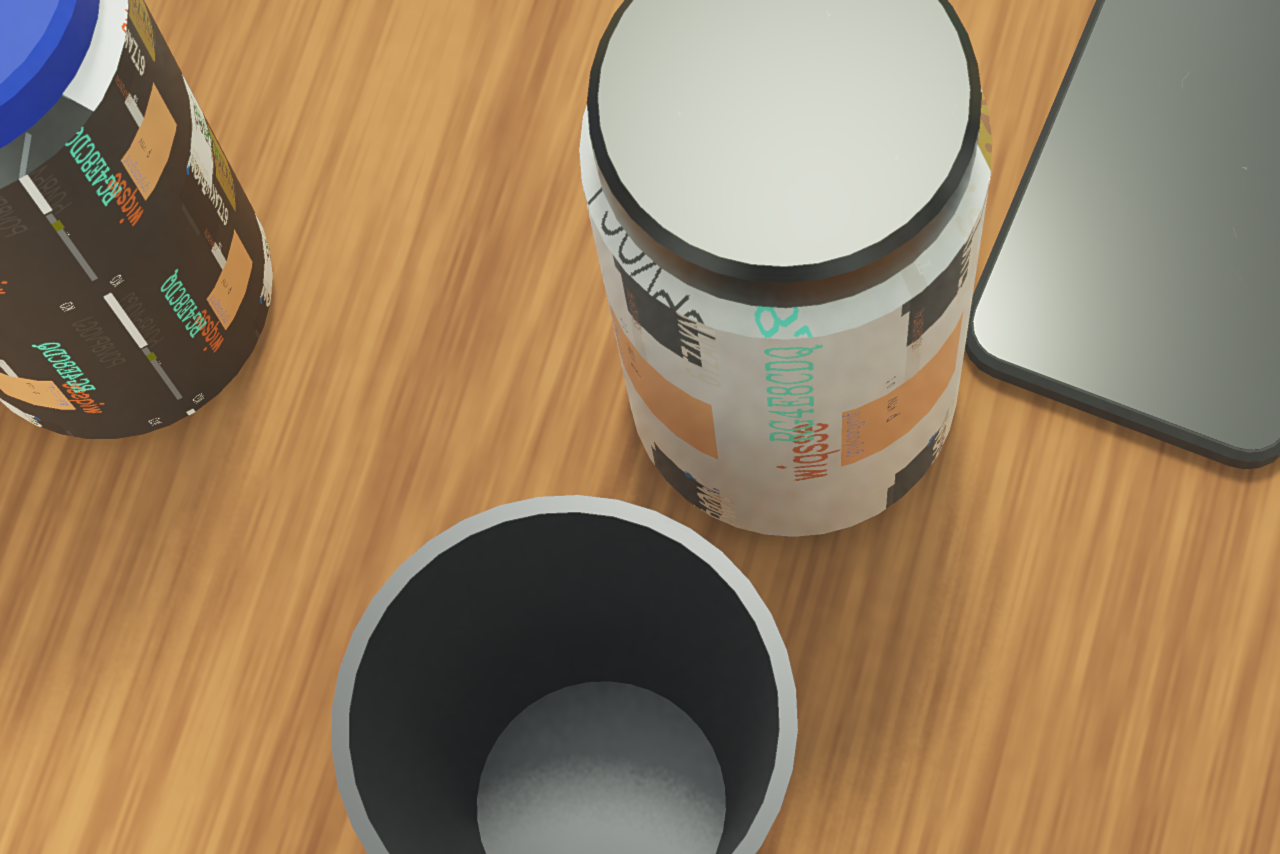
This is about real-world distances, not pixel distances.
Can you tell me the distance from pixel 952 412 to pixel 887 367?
8.3 cm

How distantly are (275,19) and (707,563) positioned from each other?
196 mm

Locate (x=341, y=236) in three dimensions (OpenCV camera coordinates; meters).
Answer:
(-0.064, -0.041, 0.567)

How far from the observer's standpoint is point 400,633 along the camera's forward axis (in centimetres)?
46.3

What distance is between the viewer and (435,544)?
0.456 metres

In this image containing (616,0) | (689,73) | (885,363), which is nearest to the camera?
(689,73)

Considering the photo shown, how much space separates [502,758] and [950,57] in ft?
0.597

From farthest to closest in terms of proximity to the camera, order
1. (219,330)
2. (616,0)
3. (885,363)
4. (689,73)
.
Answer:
(616,0) > (219,330) > (885,363) > (689,73)

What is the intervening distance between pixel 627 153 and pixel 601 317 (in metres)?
0.145

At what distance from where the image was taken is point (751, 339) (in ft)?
1.395

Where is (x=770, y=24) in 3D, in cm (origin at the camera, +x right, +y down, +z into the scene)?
(2.1, -6.4, 41.9)

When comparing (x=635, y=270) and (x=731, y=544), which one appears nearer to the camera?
(x=635, y=270)

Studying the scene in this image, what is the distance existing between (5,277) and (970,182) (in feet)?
0.554

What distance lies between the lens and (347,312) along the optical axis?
0.562 metres

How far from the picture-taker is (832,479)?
499 mm

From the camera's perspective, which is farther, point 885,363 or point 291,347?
point 291,347

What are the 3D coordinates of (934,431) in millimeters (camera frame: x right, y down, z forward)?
(57, 1, 515)

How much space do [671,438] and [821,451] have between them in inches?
1.35

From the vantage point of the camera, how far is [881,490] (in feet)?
1.703

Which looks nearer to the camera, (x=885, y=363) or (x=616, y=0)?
(x=885, y=363)

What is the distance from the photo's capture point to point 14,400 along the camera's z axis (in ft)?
1.759

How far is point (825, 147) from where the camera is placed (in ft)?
1.352

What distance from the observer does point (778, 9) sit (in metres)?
0.420
